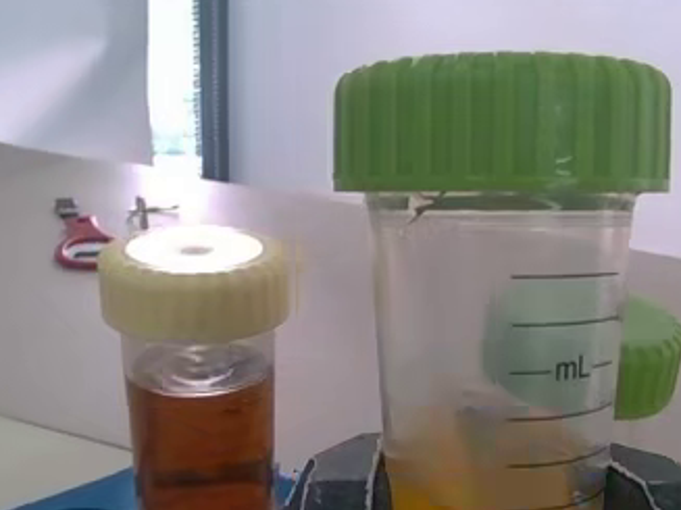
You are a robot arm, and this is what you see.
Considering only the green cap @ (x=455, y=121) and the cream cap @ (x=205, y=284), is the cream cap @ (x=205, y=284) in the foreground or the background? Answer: the background
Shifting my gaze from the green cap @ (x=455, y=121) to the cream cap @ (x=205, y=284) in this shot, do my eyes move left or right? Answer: left
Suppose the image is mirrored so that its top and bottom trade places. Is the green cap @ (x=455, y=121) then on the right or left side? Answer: right
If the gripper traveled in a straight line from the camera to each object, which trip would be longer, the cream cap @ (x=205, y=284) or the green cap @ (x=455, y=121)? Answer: the cream cap
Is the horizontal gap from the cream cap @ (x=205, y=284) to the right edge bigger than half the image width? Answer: yes
